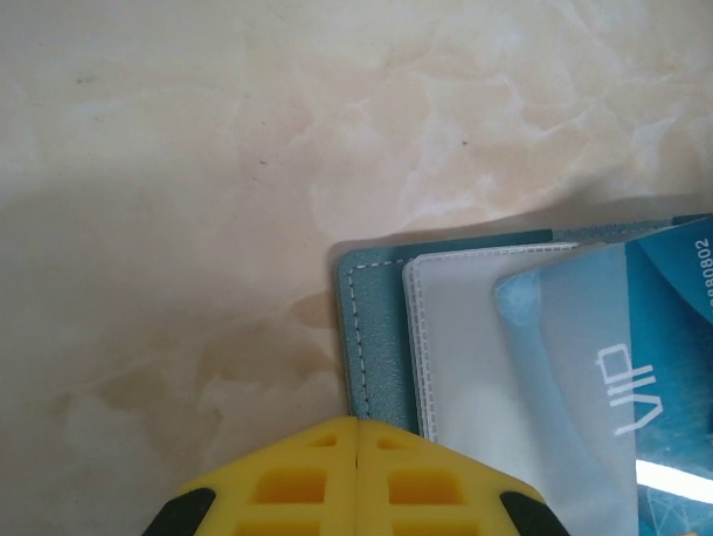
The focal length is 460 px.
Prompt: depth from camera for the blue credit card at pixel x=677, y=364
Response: 103 millimeters

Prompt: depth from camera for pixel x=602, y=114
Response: 127 millimeters

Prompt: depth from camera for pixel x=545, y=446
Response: 103 millimeters

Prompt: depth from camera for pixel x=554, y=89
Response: 121 millimeters

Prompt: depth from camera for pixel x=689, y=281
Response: 103 millimeters

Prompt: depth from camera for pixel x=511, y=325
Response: 101 millimeters

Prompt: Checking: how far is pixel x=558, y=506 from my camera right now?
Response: 103 millimeters

